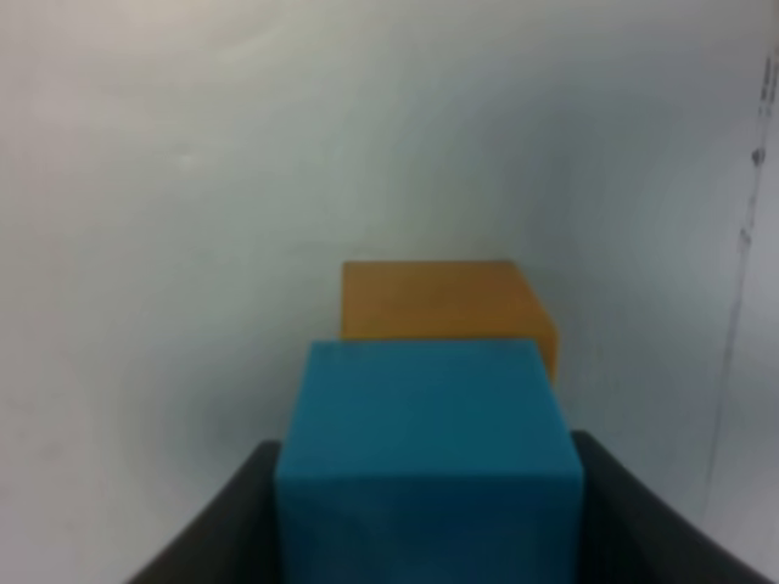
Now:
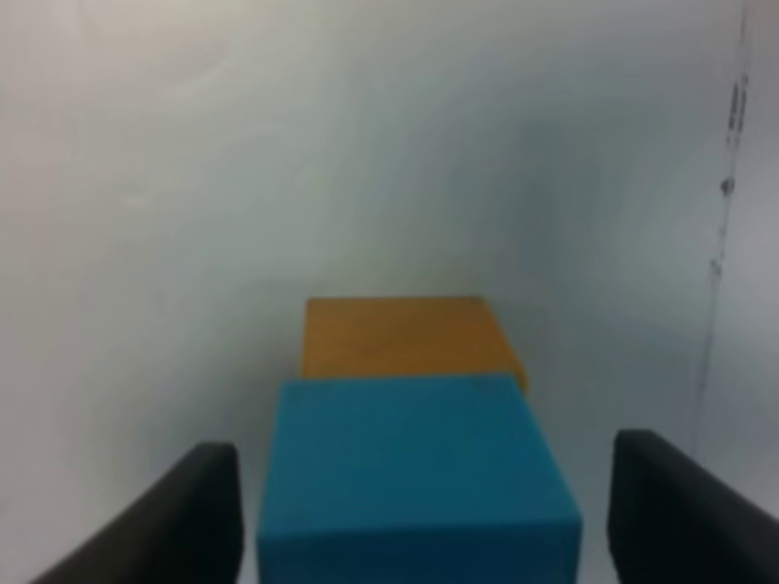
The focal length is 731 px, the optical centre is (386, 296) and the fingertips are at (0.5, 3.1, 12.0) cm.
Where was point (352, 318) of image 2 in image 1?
[388, 281]
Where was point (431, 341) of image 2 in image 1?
[466, 303]
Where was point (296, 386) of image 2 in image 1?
[325, 346]
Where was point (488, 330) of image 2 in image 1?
[520, 293]
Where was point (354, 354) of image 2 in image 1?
[392, 316]
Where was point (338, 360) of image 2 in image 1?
[377, 321]
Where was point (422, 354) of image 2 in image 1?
[458, 315]
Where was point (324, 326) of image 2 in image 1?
[360, 289]
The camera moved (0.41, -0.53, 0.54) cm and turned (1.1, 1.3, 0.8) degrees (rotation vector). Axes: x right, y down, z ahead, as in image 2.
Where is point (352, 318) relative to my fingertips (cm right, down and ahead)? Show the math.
Same point in image 1: (388, 281)
Lens distortion: small
Without the rotation = (388, 281) rotated by (-1.1, -1.3, -0.8) degrees = (371, 295)
Disparity in y = 295 − 318 = -23 px
Pixels from centre = 295 − 296 = -1 px
Depth = (focal length × move down − pixels from centre × move ahead) / disparity = (731 × (-0.53) − (-1) × 0.54) / (-23) = (-387.43 − (-0.54)) / (-23) = -386.89 / (-23) = 16.8 cm
Right of the camera = (x − centre x) × depth / focal length = (352 − 386) × 16.8 / 731 = -0.8 cm
Down from the camera = (y − centre y) × depth / focal length = (318 − 296) × 16.8 / 731 = 0.5 cm
Offset = (right, down, depth) − fingertips = (-0.8, 0.5, 16.8) − (0.5, 3.1, 12.0) = (-1.3, -2.6, 4.8) cm
Between the fingers? no
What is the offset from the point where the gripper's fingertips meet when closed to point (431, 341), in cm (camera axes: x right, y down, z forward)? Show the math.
Same point in image 1: (466, 303)
Lens distortion: small
Without the rotation = (466, 303) rotated by (-1.1, -1.3, -0.8) degrees = (449, 316)
Disparity in y = 316 − 341 = -25 px
Pixels from centre = 316 − 296 = 20 px
Depth = (focal length × move down − pixels from centre × move ahead) / disparity = (731 × (-0.53) − 20 × 0.54) / (-25) = (-387.43 − 10.8) / (-25) = -398.23 / (-25) = 15.9 cm
Right of the camera = (x − centre x) × depth / focal length = (431 − 386) × 15.9 / 731 = 1.0 cm
Down from the camera = (y − centre y) × depth / focal length = (341 − 296) × 15.9 / 731 = 1.0 cm
Offset = (right, down, depth) − fingertips = (1.0, 1.0, 15.9) − (0.5, 3.1, 12.0) = (0.5, -2.1, 3.9) cm
Between the fingers? no
